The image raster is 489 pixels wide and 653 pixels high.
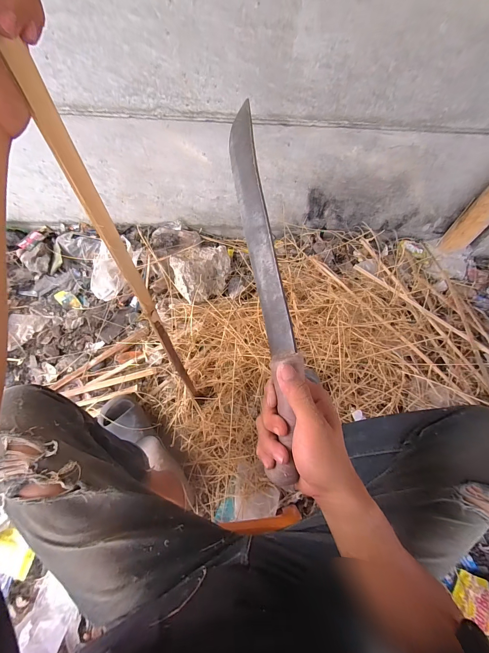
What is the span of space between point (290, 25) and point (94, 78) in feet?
1.634

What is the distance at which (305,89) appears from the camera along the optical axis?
73.8 cm

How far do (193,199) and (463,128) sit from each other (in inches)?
34.52

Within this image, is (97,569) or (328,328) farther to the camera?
(328,328)

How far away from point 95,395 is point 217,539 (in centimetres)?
57.1

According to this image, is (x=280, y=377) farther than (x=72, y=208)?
No

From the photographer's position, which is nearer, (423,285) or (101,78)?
(101,78)

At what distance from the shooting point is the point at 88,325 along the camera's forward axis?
0.944 m

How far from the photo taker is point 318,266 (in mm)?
1092

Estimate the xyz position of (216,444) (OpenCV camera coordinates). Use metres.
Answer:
(-0.079, 0.328, 0.767)

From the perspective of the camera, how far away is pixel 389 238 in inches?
45.82

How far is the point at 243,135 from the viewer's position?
0.315 metres

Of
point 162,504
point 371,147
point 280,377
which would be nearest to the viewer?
point 280,377

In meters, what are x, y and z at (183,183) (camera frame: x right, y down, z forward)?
(-0.215, -0.503, 0.975)

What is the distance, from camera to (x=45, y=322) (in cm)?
95.3

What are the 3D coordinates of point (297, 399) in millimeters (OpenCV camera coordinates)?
(48, 66, 250)

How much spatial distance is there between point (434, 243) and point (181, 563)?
136.4cm

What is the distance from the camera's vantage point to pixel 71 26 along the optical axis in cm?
62.8

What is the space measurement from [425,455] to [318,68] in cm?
90.1

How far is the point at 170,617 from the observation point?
1.162 ft

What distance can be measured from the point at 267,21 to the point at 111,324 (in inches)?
35.73

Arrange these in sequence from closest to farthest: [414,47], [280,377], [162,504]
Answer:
[280,377]
[162,504]
[414,47]

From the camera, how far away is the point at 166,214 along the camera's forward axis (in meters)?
1.073
